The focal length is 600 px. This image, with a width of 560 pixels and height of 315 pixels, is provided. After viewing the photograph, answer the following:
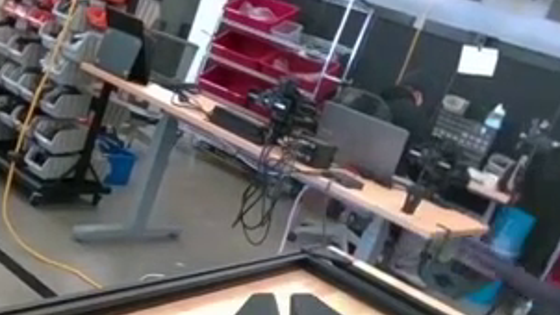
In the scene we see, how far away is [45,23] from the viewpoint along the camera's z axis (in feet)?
10.023

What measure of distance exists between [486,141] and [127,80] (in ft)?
9.581

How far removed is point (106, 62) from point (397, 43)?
9.620ft

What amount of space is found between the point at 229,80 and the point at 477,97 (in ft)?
6.692

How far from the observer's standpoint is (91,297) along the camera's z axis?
489mm

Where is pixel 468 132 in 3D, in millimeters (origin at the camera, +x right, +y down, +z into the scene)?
(1403, -176, 4675)

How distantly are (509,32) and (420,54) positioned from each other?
702mm

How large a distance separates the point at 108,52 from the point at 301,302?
9.270 ft

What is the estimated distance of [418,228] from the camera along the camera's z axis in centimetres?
190.8

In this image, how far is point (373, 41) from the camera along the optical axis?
5137mm

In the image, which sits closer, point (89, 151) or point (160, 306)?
point (160, 306)

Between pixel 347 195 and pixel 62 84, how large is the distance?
1.676 m

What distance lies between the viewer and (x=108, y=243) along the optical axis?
2.899 m

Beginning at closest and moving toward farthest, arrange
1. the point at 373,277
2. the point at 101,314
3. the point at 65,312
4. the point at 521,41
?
the point at 65,312
the point at 101,314
the point at 373,277
the point at 521,41

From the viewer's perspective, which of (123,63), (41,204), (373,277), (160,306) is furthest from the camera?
(41,204)

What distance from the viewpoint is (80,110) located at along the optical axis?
3.073 m

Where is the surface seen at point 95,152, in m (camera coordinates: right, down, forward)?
(-1.020, -0.025, 3.264)

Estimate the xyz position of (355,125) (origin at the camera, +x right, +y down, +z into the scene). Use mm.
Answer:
(305, -128, 2546)

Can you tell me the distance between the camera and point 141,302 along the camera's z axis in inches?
21.07

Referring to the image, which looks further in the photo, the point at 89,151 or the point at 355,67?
the point at 355,67

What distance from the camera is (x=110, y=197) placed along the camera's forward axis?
351.2cm

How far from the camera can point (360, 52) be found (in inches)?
202.93
